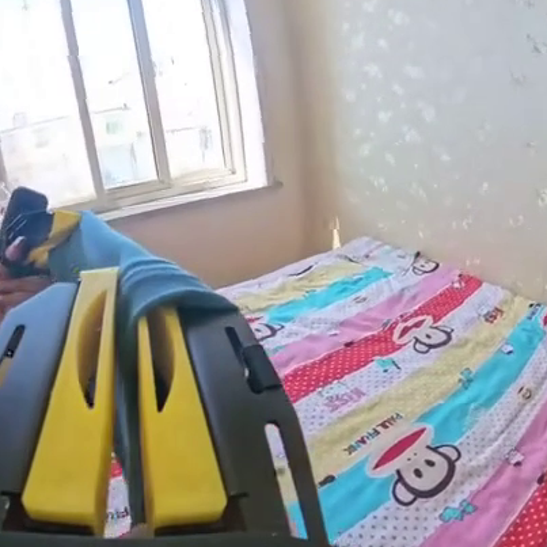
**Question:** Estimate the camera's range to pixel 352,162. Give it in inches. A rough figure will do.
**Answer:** 81 in

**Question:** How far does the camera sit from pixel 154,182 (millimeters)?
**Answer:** 1943 mm

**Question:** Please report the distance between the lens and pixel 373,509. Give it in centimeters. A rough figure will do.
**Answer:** 72 cm

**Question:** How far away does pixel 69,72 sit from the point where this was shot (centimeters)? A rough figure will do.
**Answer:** 151 cm

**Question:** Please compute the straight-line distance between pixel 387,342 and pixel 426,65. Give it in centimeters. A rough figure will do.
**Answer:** 119 cm

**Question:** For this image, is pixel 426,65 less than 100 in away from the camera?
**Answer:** yep

